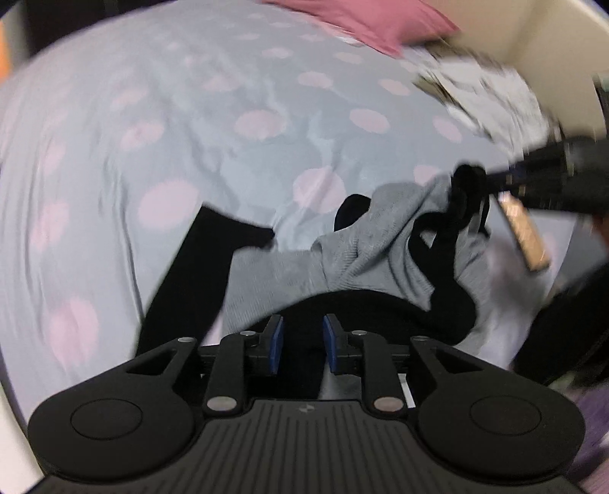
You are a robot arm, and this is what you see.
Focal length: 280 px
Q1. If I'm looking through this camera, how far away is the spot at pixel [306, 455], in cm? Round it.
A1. 4 cm.

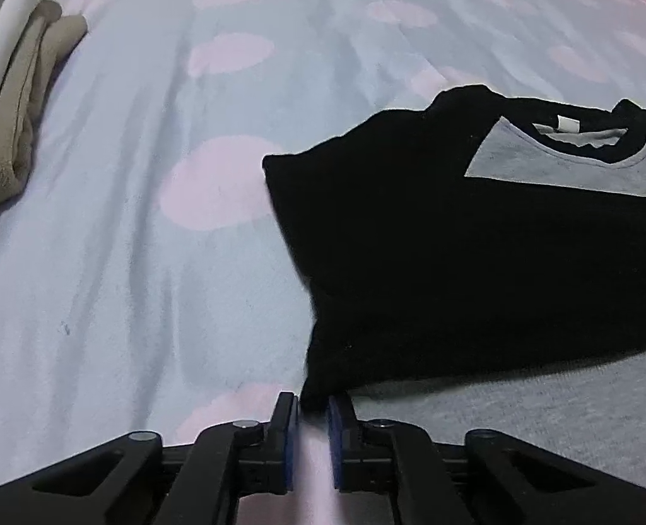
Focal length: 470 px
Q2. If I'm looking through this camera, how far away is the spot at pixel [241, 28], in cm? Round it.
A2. 38 cm.

